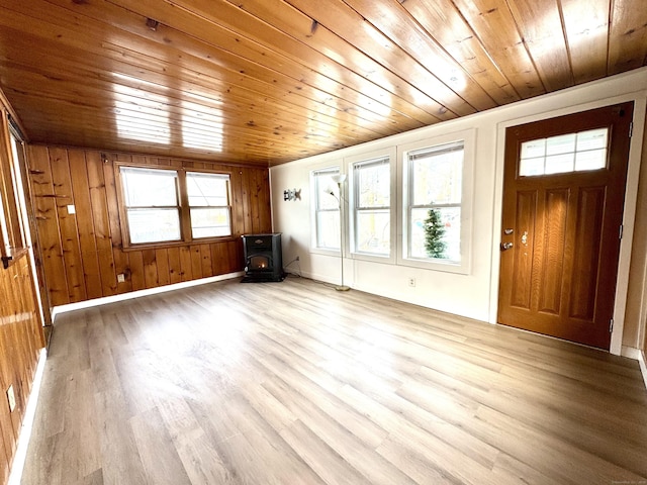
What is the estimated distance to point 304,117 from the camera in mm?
2812

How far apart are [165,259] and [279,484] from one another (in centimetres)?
419

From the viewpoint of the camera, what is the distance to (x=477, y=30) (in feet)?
4.91

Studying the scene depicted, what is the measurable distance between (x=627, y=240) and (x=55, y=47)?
412 cm

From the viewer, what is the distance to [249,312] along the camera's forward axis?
348 centimetres

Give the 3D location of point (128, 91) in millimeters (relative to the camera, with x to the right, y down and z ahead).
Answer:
(-1505, -1169, 2086)

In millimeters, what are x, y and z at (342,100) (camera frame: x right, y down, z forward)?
(165, -1256, 2385)

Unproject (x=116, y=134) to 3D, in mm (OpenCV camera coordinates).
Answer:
(-2449, -1275, 3195)

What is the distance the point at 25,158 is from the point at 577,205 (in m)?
5.91

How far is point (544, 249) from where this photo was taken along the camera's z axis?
8.28 ft

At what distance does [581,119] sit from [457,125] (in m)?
1.03

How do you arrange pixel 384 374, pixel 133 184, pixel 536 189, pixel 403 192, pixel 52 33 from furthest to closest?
pixel 133 184, pixel 403 192, pixel 536 189, pixel 384 374, pixel 52 33

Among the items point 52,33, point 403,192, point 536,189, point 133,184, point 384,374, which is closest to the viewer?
point 52,33

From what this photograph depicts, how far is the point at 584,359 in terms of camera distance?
7.19 ft

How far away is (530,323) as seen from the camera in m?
2.68

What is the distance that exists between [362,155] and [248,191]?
2.61 m

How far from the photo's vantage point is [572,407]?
168 cm

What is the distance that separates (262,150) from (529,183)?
11.4ft

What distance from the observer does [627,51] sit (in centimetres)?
175

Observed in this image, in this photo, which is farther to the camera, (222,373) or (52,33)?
(222,373)

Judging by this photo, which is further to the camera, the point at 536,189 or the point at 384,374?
the point at 536,189

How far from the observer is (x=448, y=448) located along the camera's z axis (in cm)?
143

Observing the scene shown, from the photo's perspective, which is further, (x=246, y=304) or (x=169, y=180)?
(x=169, y=180)
